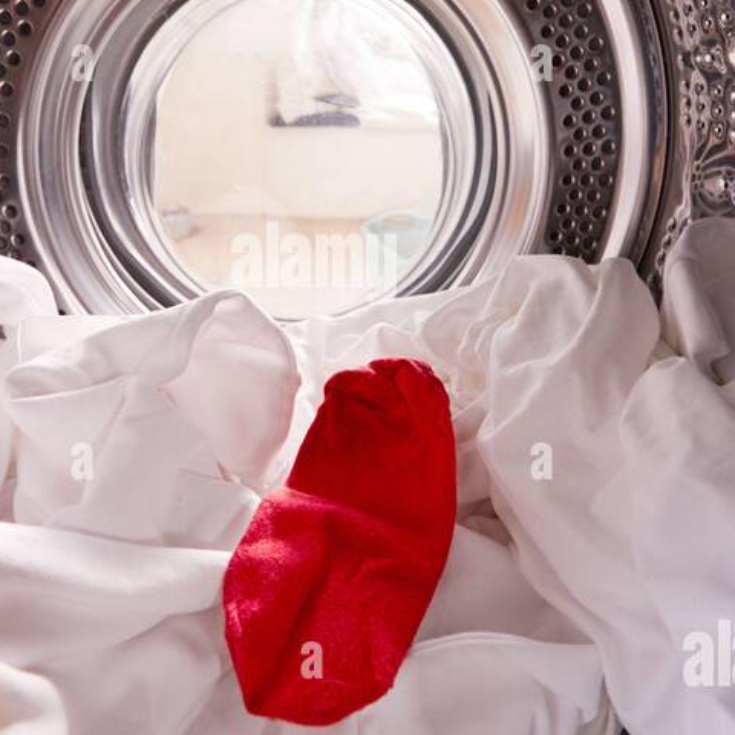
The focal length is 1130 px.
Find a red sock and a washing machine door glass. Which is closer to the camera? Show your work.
Red sock: pixel (345, 548), depth: about 44.9 cm
Washing machine door glass: pixel (300, 135), depth: about 79.6 cm
Compare the depths: 44.9 < 79.6
Closer: red sock
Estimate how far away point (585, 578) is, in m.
0.42
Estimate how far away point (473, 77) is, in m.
0.69
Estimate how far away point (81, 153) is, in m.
0.70
